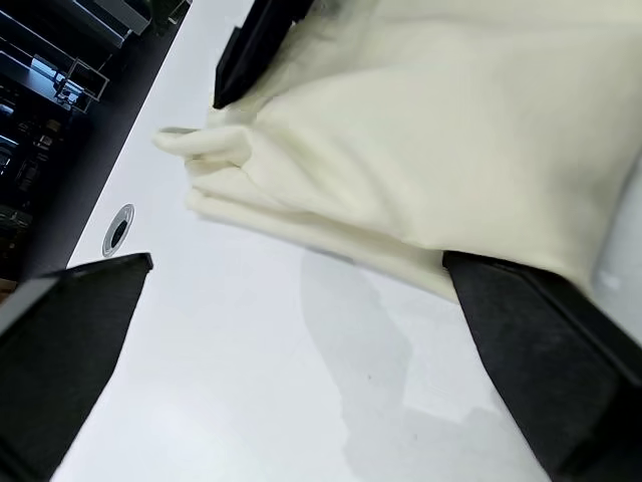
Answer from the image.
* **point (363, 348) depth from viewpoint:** 12 cm
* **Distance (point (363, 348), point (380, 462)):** 4 cm
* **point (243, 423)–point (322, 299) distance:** 7 cm
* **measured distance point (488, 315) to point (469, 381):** 3 cm
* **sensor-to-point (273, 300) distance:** 16 cm
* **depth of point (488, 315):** 7 cm
